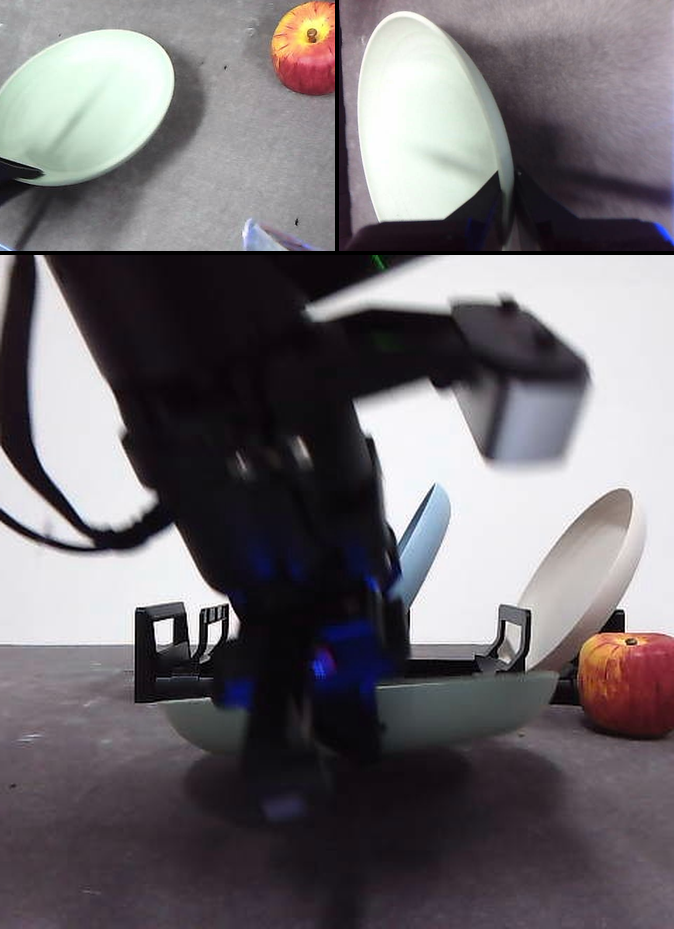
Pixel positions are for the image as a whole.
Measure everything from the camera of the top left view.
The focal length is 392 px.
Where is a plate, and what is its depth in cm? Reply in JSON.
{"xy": [84, 104], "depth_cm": 44.3}
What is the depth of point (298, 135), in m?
0.345
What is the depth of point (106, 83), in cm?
44.3
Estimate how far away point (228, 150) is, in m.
0.363
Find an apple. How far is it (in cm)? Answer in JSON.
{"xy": [316, 46], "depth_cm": 30.4}
